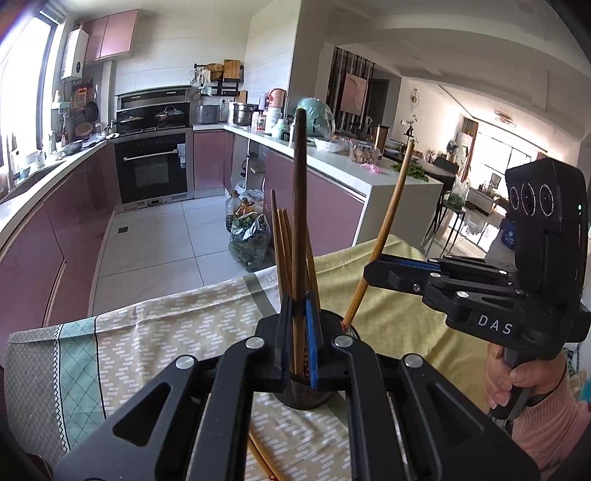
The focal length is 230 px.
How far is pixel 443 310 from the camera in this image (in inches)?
3.92

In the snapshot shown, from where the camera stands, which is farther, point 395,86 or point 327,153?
point 395,86

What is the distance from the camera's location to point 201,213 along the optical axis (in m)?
2.020

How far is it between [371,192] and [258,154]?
111.9 cm

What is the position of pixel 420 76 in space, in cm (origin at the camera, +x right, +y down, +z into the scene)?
(236.1, -313.4, 303.4)

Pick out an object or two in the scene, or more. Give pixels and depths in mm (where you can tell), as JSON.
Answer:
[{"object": "patterned tablecloth", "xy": [166, 333], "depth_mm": 263}, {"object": "lighter chopstick", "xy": [384, 229]}, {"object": "dark brown chopstick", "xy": [299, 207], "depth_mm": 108}, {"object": "black mesh utensil cup", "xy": [303, 397]}]

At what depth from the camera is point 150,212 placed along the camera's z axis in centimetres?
191.4

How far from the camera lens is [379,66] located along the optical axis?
312.4cm

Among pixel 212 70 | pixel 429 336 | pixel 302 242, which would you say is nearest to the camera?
pixel 302 242

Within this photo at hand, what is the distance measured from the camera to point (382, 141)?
1109 mm

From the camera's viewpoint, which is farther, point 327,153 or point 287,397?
point 327,153

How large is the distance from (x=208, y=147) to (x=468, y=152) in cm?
698.3

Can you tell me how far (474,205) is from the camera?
3.584 metres

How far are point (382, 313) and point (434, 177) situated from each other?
185.4cm

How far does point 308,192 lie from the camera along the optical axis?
39.65 inches

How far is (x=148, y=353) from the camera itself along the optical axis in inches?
8.90

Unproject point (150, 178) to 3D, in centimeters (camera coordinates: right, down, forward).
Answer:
(-145.5, -60.4, 186.6)

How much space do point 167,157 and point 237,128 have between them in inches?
31.85
